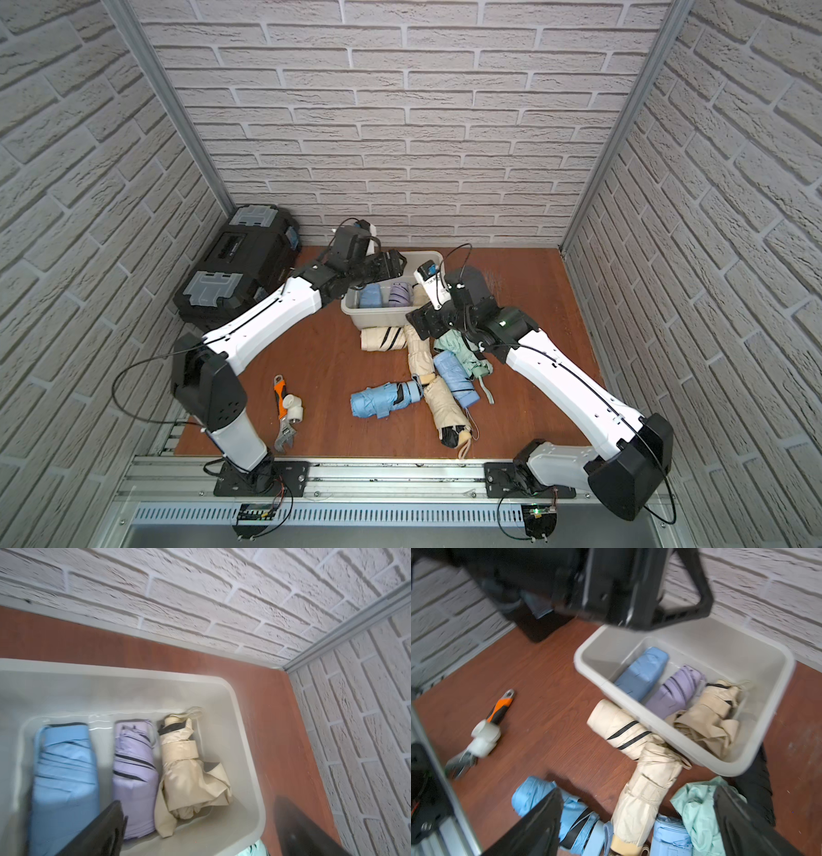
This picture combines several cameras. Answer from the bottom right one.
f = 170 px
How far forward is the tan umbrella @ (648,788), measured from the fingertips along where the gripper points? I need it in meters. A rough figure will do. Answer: Something like 0.12 m.
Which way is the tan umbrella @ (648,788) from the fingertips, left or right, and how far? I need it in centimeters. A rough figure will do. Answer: 1 cm right.
